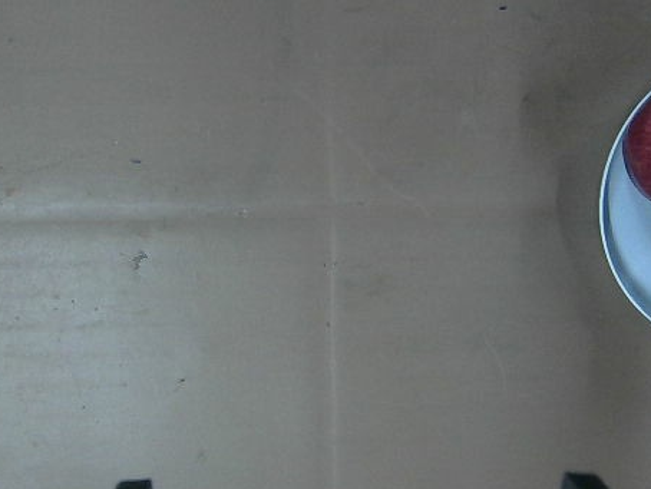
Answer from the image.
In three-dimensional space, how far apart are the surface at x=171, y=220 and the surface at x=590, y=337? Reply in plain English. I'd say 10.8 inches.
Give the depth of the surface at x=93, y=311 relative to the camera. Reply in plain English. Roughly 16.3 inches from the viewpoint.
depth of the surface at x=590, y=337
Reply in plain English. Around 16.8 inches.
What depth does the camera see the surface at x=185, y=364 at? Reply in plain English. Somewhere near 16.5 inches.
